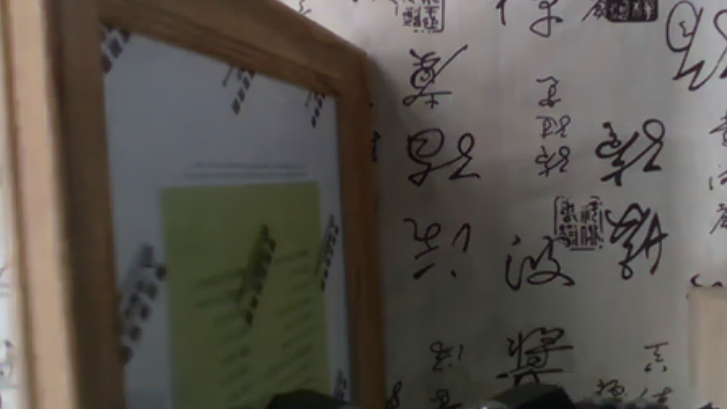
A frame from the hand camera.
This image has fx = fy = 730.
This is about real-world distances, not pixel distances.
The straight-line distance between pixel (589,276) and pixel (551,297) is 25 mm.
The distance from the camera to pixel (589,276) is 411 mm.
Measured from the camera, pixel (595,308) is 411 mm away.
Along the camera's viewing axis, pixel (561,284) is 413 mm out.
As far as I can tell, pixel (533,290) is 414 mm from the camera.
